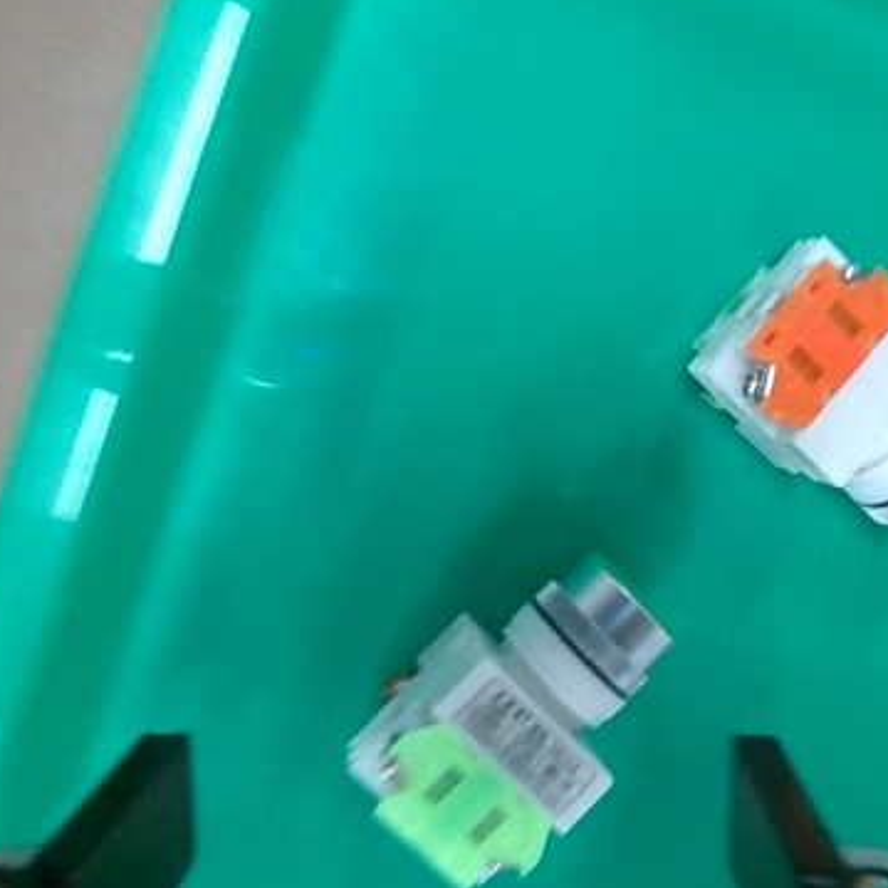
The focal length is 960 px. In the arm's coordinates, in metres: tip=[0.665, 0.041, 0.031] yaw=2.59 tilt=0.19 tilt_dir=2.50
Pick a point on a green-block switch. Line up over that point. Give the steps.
Green-block switch: pixel (495, 745)
Where the gripper would land: (450, 709)
Gap right in the image ≈ 0.008 m
Gap up in the image ≈ -0.008 m
Image right, in the arm's axes = (cos(yaw), sin(yaw)) = (cos(2.59), sin(2.59)) = (-0.852, 0.524)
Image up, in the arm's axes = (-sin(yaw), cos(yaw)) = (-0.524, -0.852)
Move = gap right × image right + gap up × image up = 0.008 × (-0.852, 0.524) + (-0.008) × (-0.524, -0.852) = (-0.003, 0.011) m
Goal = tip + move = (0.665, 0.041) + (-0.003, 0.011) = (0.662, 0.052) m
Distance to move = √((-0.003)² + 0.011²) = 0.011 m
Lined up already (within 0.02 m)? 0.011 < 0.02, so yes
